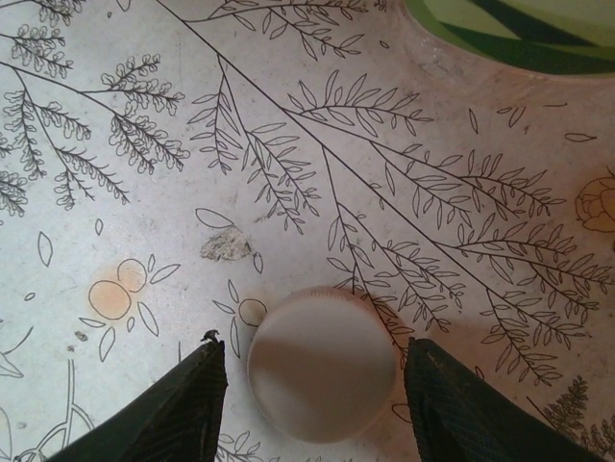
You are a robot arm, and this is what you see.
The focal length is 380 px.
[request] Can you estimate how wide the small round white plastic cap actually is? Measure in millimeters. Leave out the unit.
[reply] 38
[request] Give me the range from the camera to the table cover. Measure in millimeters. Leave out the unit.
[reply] 108
